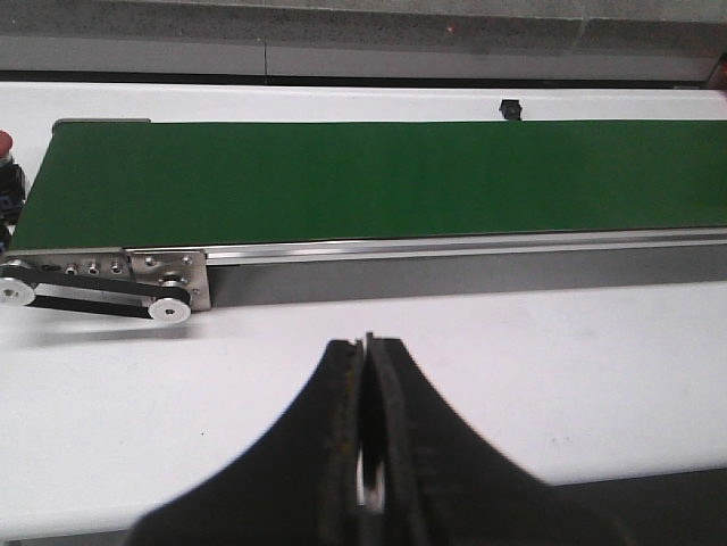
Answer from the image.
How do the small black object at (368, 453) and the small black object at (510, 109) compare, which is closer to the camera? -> small black object at (368, 453)
